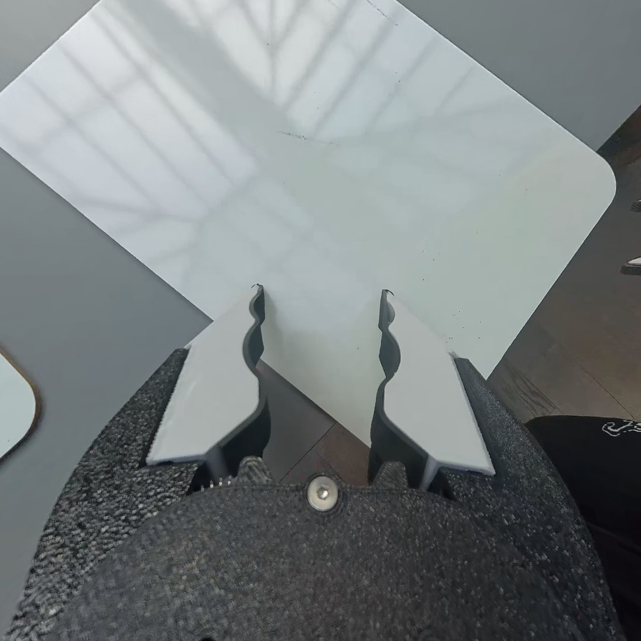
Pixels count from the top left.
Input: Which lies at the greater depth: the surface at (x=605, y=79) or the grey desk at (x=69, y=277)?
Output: The surface at (x=605, y=79), by depth.
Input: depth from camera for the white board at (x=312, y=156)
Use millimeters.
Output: Its depth is about 164 millimeters.
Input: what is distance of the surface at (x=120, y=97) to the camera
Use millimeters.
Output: It's about 161 millimeters away.
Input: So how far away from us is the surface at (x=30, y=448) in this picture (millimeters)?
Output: That's 141 millimeters.
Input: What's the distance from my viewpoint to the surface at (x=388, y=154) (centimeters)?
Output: About 16.6 centimeters from the camera.
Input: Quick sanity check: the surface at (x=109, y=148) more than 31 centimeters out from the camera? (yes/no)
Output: No.
